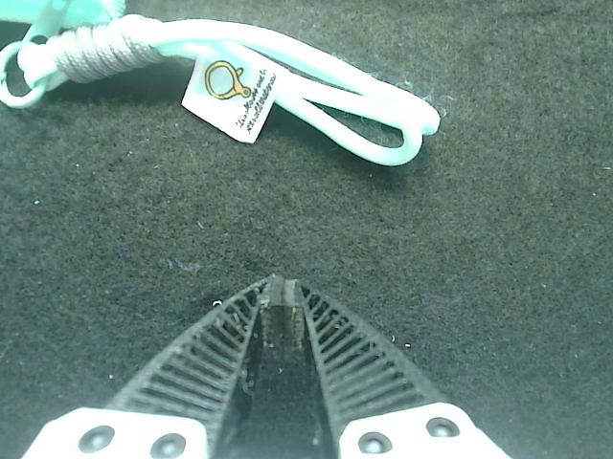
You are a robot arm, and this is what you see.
(1) Determine whether the spot at pixel (100, 380) is positioned at a distance of less than 200 millimeters from the camera.
Solution: yes
(2) Where along the depth axis is the spot at pixel (501, 412), counting from the camera?
Solution: about 143 millimeters
(3) Find the distance between the spot at pixel (290, 199) and the camera.
Solution: about 158 millimeters
(4) Need depth of the spot at pixel (506, 273) from the camera.
Solution: about 149 millimeters
